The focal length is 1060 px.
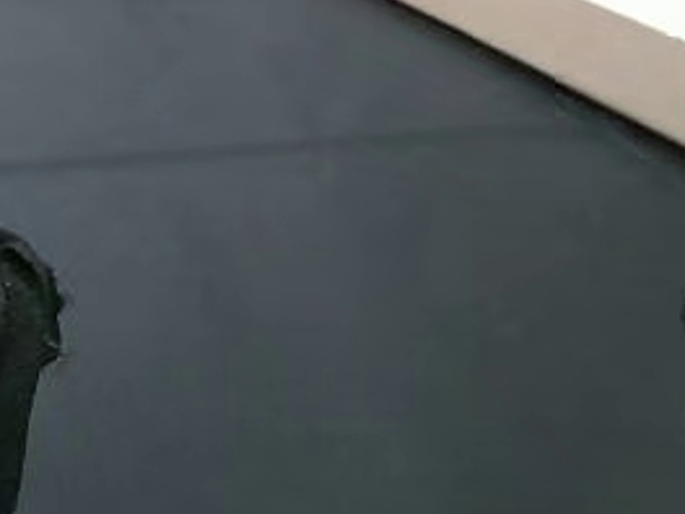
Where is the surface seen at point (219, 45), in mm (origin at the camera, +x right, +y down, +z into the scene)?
(-48, -82, 404)

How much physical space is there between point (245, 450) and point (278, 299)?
0.054 meters

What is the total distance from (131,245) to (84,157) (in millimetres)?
55

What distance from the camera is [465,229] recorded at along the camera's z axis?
28.9 centimetres

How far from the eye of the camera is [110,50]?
388 millimetres

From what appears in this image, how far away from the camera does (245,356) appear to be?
22.9 centimetres

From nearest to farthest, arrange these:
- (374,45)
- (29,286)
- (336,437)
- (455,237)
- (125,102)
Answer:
(29,286) < (336,437) < (455,237) < (125,102) < (374,45)

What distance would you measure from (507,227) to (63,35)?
0.200m

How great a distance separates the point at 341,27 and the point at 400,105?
0.085m

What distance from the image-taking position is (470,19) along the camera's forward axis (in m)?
0.434

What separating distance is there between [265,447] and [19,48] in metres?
0.236

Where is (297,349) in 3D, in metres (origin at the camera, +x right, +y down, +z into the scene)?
(-0.010, 0.020, 0.232)

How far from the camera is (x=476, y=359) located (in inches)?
9.24

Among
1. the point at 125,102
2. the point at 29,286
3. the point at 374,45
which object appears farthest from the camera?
the point at 374,45

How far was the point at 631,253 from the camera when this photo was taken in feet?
0.934

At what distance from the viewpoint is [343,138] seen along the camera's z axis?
0.336m

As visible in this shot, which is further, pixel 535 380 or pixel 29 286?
pixel 535 380

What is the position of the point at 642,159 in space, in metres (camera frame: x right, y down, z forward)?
(0.096, -0.032, 0.342)

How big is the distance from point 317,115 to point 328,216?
73mm

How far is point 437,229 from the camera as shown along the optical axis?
11.31 inches

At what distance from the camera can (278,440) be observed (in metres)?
0.206

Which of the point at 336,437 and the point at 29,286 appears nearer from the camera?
the point at 29,286
